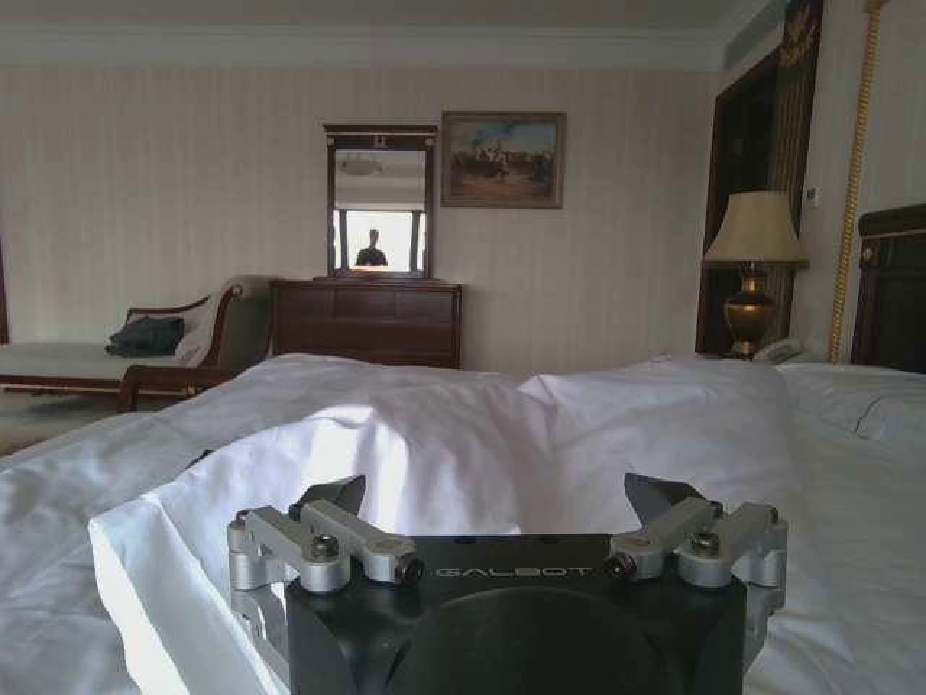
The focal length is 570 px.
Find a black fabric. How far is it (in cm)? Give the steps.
Pixel: (149, 336)
Endpoints: (110, 336), (181, 336)
Span in pixels = 181 − 110 = 71 px
Physical span ≈ 43.7 cm
Distance = focal length × physical span ÷ span in pixels = 570 × 43.7 ÷ 71 = 350.8 cm
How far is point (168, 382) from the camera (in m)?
2.025
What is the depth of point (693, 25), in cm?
349.9
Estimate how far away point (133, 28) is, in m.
3.744
